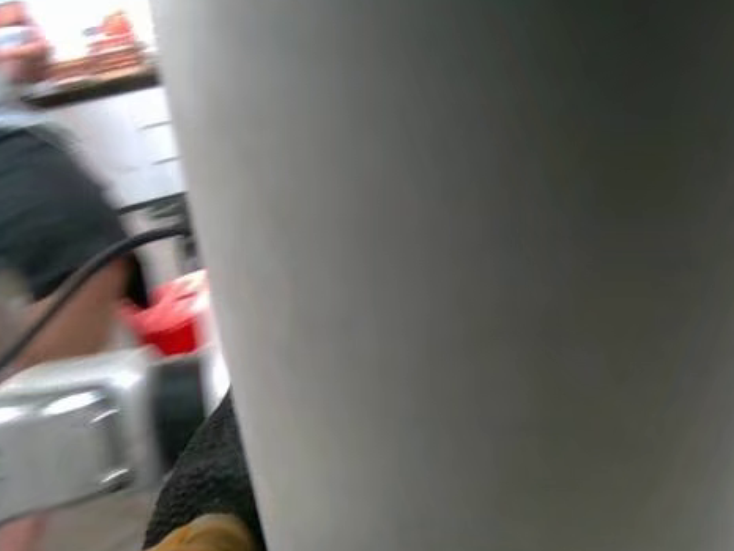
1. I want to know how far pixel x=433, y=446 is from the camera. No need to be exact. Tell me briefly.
2 inches, roughly.
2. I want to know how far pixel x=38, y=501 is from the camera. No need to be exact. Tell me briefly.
9 inches, roughly.
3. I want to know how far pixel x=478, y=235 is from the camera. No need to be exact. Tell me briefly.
2 inches, roughly.
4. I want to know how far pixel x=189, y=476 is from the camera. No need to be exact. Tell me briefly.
3 inches, roughly.
